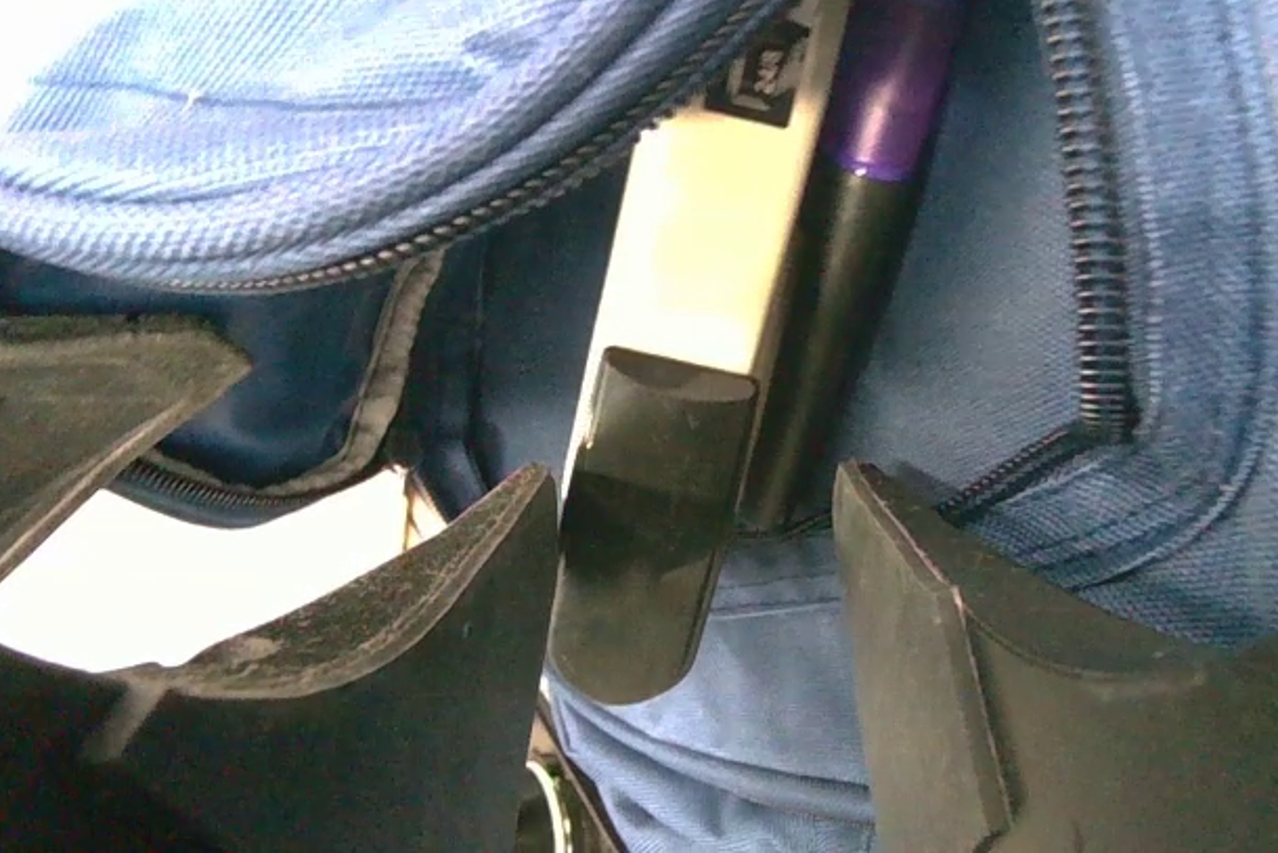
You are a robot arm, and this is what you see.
Operator: Measure the width of the black cap from the image. Answer in a sentence.
Robot: The span of the black cap from edge to edge is 1.0 inches.
Operator: Estimate how far the black cap at (648, 518) lies from the dark stick at (847, 265) in the physical scene. Answer in a sentence.
Robot: The straight-line distance between the dark stick and the black cap is 1.9 inches.
Operator: What's the depth of the dark stick in this frame? Answer in a sentence.
Robot: Looking through the camera, the dark stick is about 5.2 inches away.
